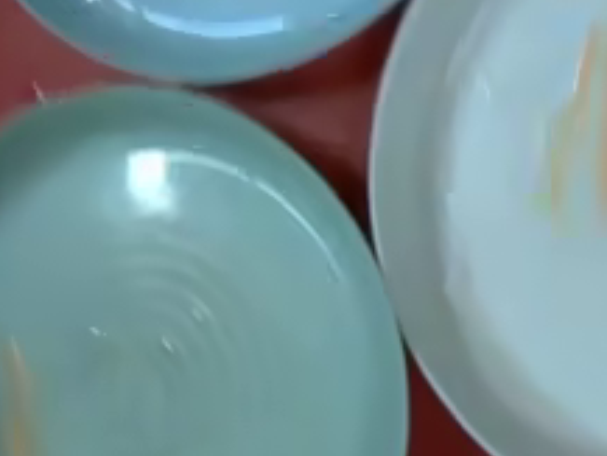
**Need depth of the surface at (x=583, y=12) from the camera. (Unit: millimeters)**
237 millimeters

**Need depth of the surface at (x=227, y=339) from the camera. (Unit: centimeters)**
27.7 centimeters

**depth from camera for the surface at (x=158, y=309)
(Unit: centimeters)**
28.8 centimeters

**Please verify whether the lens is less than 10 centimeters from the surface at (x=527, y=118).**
No

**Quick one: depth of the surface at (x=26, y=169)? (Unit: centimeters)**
30.1 centimeters

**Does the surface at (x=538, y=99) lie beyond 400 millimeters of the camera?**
No

